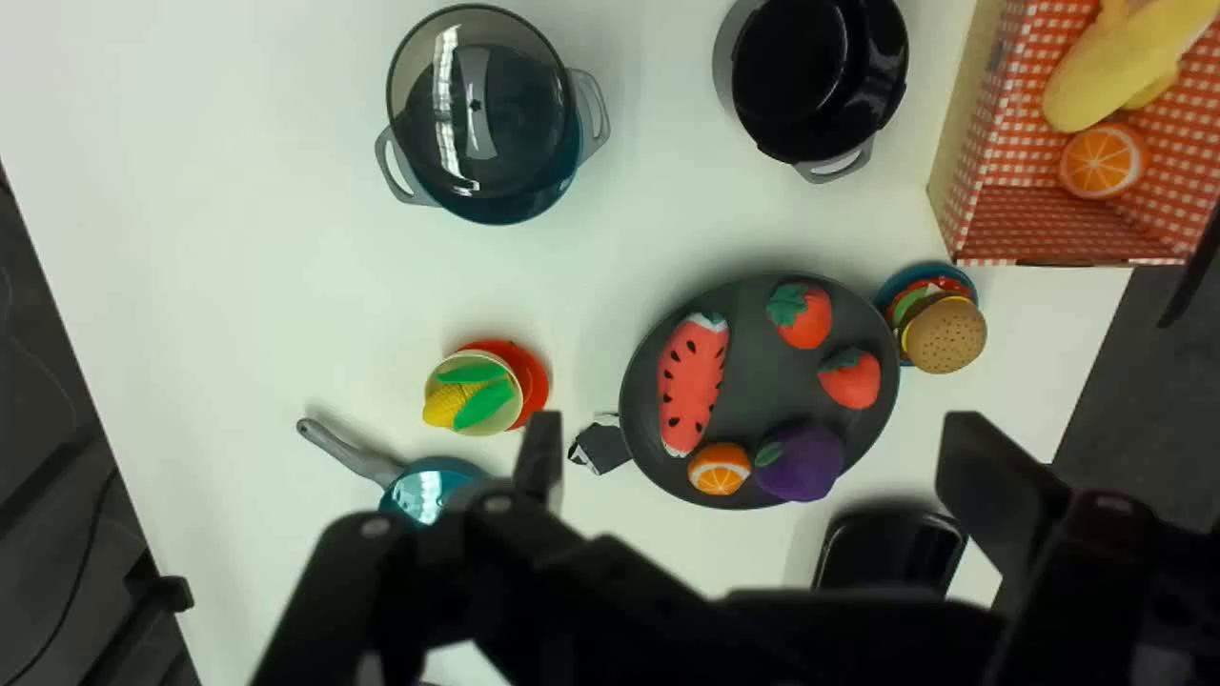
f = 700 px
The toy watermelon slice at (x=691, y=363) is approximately 51 mm in width.
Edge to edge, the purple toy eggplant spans 76 mm.
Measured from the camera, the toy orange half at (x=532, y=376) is 607 mm away.
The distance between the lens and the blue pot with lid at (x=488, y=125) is 420 mm.
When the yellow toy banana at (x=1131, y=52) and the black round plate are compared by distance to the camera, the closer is the yellow toy banana.
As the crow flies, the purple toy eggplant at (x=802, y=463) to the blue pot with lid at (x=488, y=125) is 382 mm.
